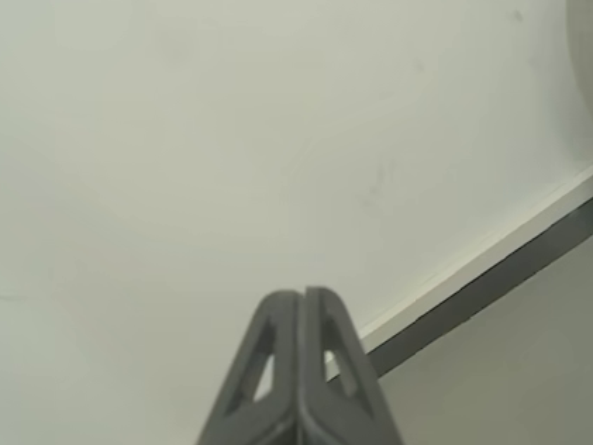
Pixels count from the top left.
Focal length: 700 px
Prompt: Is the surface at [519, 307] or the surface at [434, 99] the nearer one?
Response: The surface at [434, 99]

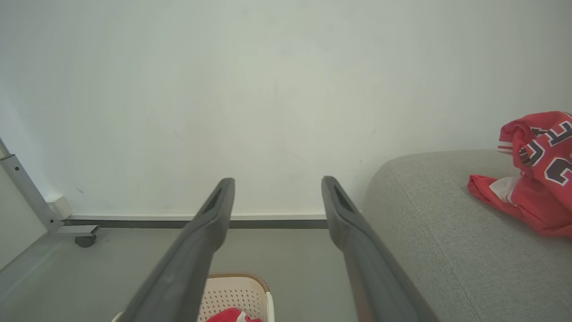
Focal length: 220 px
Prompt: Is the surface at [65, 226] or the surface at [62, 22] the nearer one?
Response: The surface at [62, 22]

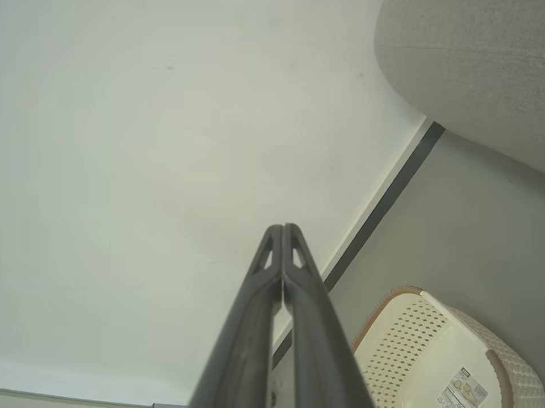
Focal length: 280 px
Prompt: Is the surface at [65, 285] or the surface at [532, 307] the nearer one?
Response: The surface at [532, 307]

